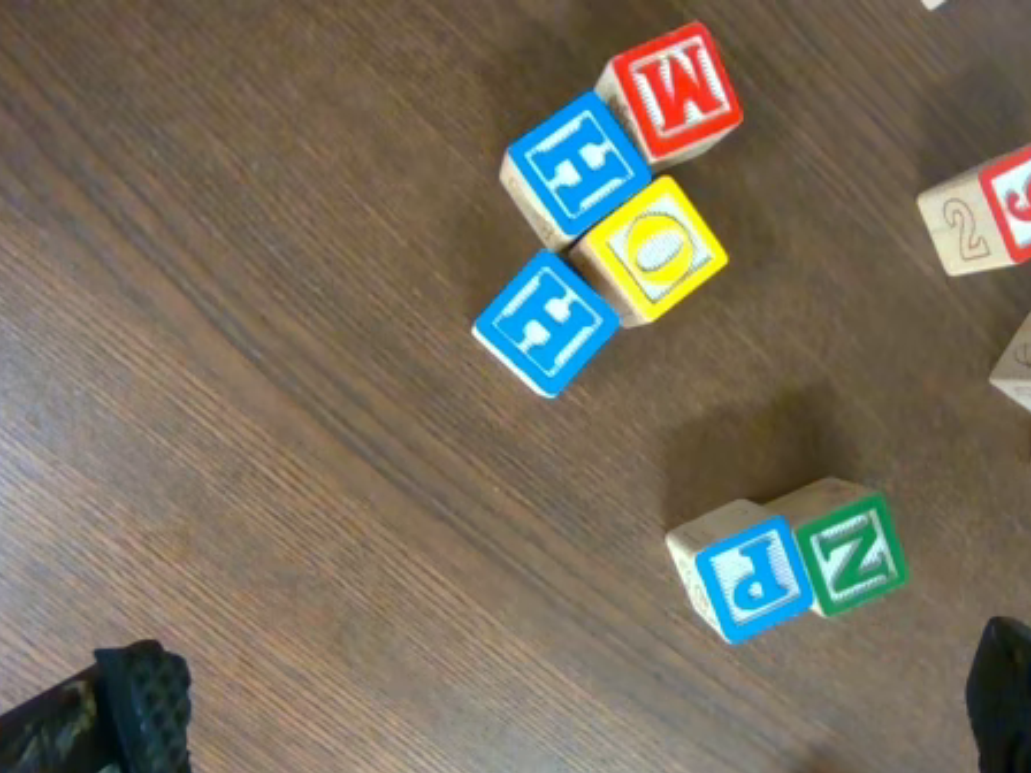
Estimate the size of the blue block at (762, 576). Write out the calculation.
Actual span ~ 2.9 cm
Endpoints: (712, 600), (799, 559)
Span in pixels = sqrt((799 - 712)**2 + (600 - 559)**2) = 96 px
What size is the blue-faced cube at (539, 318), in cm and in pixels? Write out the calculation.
Actual span ~ 3.0 cm
Endpoints: (505, 287), (587, 362)
Span in pixels = sqrt((587 - 505)**2 + (362 - 287)**2) = 111 px
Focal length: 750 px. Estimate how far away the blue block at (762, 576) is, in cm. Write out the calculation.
Distance = focal length * actual span / span in pixels = 750 * 2.9 / 96 = 22.7 cm
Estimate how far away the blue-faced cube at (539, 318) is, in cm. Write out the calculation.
Distance = focal length * actual span / span in pixels = 750 * 3.0 / 111 = 20.3 cm
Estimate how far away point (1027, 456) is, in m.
0.260
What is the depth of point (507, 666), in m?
0.239
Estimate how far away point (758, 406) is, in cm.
24.6
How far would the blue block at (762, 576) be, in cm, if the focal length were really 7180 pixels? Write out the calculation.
Distance = focal length * actual span / span in pixels = 7180 * 2.9 / 96 = 216.9 cm
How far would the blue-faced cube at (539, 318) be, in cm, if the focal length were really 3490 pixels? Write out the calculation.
Distance = focal length * actual span / span in pixels = 3490 * 3.0 / 111 = 94.3 cm
